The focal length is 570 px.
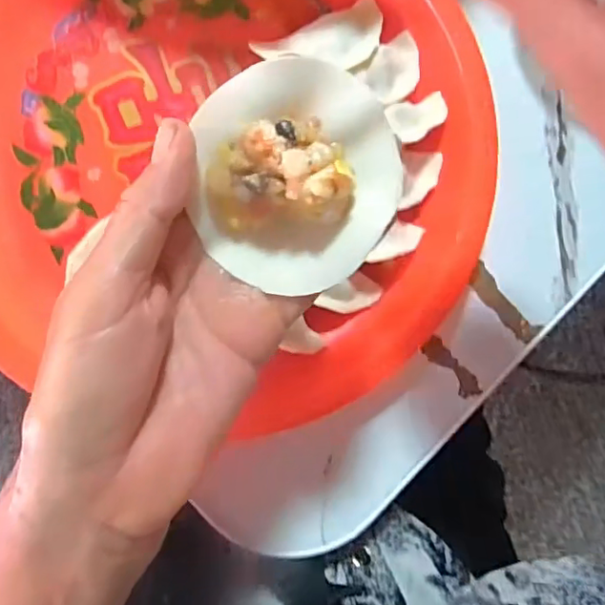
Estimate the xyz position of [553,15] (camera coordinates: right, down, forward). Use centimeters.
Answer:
(6.5, -7.6, 14.4)

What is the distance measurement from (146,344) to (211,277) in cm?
3.8

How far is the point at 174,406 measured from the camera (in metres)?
0.187

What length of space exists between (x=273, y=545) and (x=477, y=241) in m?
0.195

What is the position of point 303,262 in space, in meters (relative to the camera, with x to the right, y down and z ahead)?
(0.000, -0.015, 0.193)

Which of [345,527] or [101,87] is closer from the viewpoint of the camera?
[101,87]

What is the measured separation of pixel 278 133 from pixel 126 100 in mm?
158

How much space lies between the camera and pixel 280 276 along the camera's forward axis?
0.194 meters

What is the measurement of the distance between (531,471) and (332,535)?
81.2 cm

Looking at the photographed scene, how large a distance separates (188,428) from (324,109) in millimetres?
115

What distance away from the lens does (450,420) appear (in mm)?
333

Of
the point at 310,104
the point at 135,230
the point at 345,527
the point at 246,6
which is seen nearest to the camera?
the point at 135,230

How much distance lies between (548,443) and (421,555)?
30.72 inches

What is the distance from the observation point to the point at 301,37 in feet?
0.953

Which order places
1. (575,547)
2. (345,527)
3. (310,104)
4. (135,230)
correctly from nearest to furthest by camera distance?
(135,230)
(310,104)
(345,527)
(575,547)

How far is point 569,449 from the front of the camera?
106.1cm

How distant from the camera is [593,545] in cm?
105.3

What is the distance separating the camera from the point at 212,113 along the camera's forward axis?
0.594ft

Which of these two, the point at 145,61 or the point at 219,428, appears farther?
the point at 145,61

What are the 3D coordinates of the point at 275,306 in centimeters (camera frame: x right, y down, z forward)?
(-1.0, 0.0, 19.6)

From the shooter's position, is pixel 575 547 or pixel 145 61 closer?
pixel 145 61

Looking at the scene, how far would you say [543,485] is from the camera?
1.051 metres

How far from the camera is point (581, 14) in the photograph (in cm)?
14.1
